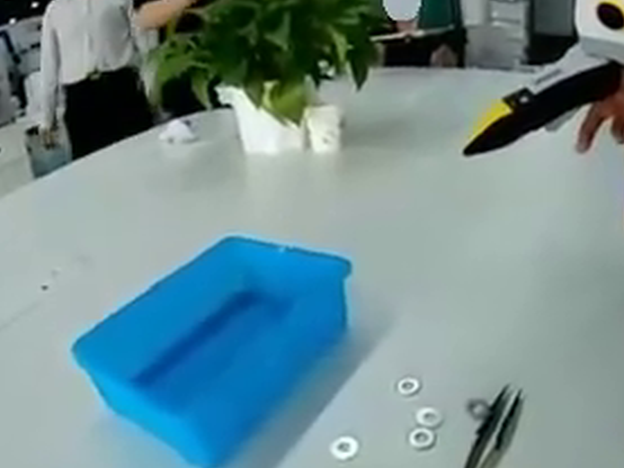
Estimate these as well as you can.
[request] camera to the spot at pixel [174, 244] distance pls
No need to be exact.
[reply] approx. 519 mm
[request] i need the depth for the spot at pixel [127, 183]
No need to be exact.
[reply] approx. 775 mm
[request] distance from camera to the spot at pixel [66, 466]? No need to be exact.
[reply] approx. 246 mm
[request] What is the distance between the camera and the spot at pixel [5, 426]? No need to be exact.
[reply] approx. 282 mm
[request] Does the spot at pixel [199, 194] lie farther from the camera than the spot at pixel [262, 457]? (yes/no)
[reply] yes
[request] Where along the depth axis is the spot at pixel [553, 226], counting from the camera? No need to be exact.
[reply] approx. 448 mm
